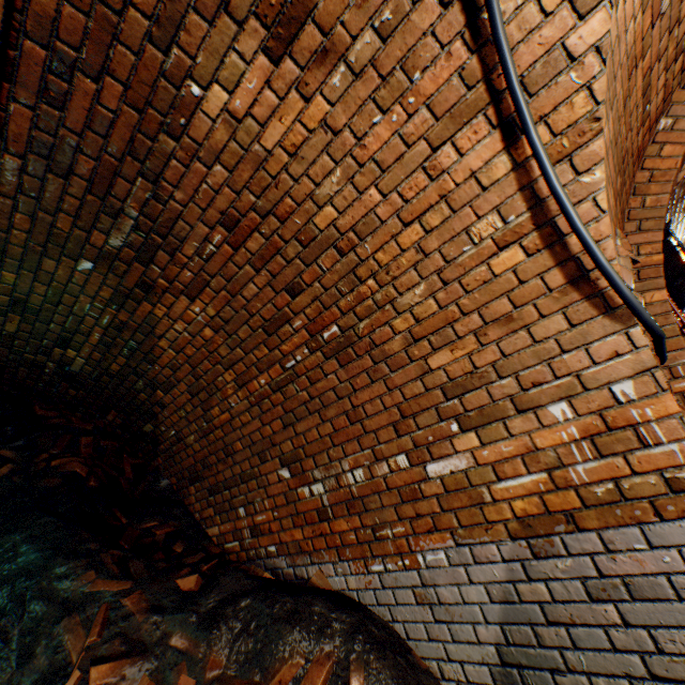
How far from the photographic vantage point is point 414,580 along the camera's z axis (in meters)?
2.06

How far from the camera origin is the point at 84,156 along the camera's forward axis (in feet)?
6.03

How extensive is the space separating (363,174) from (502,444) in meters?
1.55

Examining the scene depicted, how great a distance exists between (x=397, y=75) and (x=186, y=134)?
1.08 m

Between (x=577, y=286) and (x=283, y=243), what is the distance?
1548 mm

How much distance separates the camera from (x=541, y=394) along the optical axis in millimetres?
1639

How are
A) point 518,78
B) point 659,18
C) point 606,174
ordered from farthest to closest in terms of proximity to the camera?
point 659,18 > point 606,174 > point 518,78

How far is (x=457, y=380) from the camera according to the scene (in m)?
1.88

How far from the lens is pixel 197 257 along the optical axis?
229 centimetres

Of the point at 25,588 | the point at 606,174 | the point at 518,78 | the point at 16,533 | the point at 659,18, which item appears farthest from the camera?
the point at 16,533

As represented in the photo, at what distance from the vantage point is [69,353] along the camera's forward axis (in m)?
3.24

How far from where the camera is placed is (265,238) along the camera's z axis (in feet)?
6.85

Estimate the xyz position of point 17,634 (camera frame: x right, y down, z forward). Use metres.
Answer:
(-1.91, 1.71, 2.01)

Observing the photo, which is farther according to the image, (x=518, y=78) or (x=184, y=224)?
(x=184, y=224)

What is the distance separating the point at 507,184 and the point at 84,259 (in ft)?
8.79

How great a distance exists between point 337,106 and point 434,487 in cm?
205

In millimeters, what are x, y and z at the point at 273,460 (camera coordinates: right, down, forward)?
(-579, 992, 2873)

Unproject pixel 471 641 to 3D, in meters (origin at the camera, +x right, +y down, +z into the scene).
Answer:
(0.69, 1.60, 1.83)

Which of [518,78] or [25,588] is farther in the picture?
[25,588]

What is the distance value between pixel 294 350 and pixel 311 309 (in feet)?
1.20

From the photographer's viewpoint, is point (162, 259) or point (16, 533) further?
point (16, 533)

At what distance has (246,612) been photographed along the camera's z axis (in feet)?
6.92

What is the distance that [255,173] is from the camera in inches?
73.0
